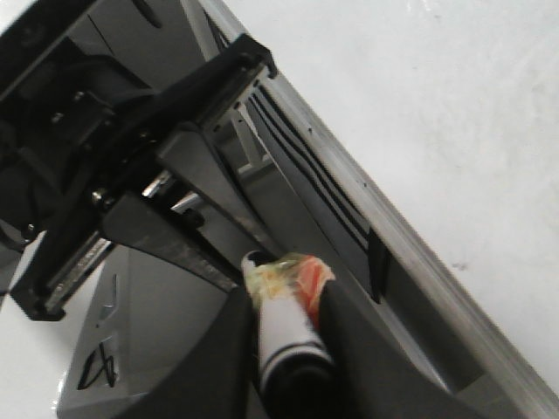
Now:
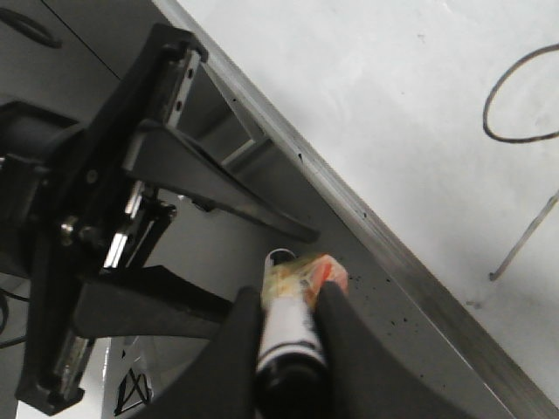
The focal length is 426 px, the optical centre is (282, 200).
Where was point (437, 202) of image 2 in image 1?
[434, 169]
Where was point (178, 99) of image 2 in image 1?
moved
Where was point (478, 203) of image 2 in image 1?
[472, 168]
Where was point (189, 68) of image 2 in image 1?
moved
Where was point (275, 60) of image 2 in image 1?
[299, 43]
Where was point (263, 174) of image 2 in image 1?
[256, 199]
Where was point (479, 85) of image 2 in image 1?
[485, 59]
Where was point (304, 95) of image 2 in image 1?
[322, 74]
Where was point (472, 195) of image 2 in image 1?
[468, 160]
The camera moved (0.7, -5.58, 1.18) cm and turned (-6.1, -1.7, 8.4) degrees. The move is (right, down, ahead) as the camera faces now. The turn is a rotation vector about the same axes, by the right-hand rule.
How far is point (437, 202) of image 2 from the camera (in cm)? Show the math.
Same point in image 1: (434, 169)
Lens distortion: small
Without the rotation = (434, 169) rotated by (6.1, 1.7, -8.4) degrees = (441, 99)
Disparity in y = 99 - 202 = -103 px
Pixels from centre = 99 - 200 = -101 px
Depth = (focal length × move down - pixels from centre × move ahead) / disparity = (426 × (-5.58) - (-101) × 1.18) / (-103) = (-2377.08 - (-119.18)) / (-103) = -2257.9 / (-103) = 21.9 cm
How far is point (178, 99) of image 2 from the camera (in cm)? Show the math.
Same point in image 1: it moved, so can't triangulate
Depth ≈ 18.6 cm
